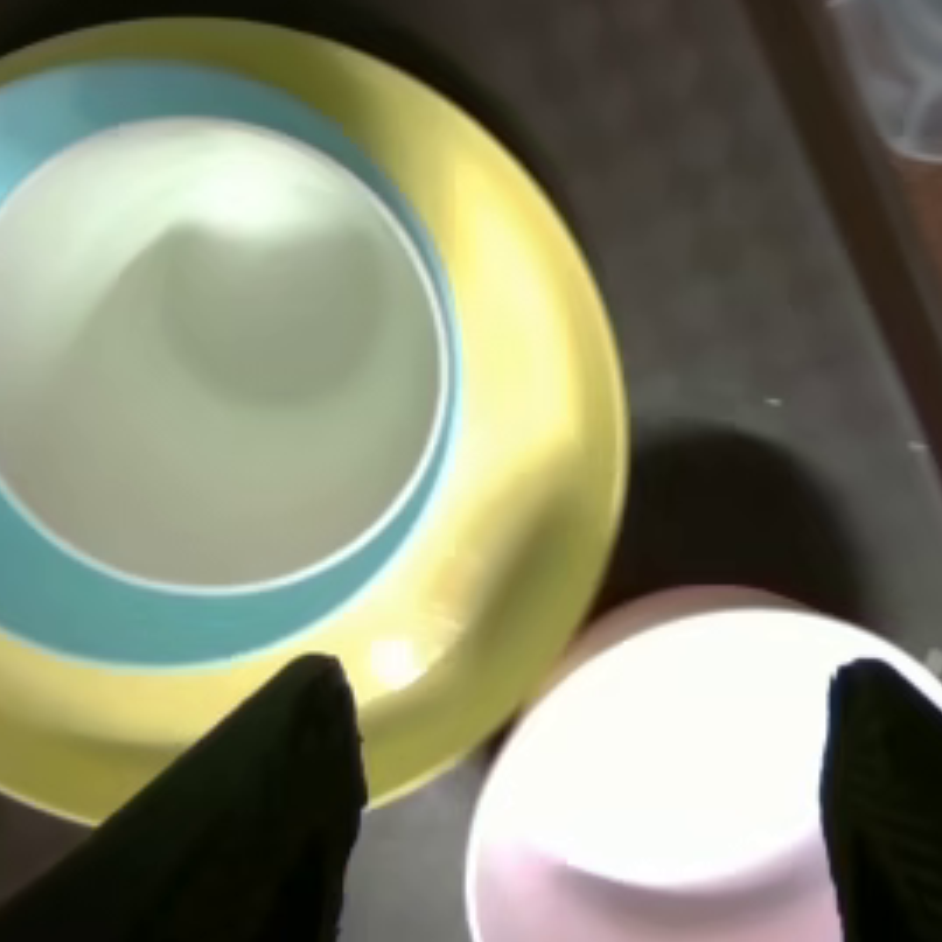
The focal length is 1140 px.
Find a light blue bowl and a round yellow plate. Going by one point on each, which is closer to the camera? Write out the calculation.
Light blue bowl: at (103, 618), depth: about 21.8 cm
Round yellow plate: at (64, 726), depth: about 27.2 cm
Comparison: 21.8 < 27.2
Closer: light blue bowl
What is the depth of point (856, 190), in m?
0.277
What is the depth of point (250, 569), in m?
0.217
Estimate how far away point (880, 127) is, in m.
0.271
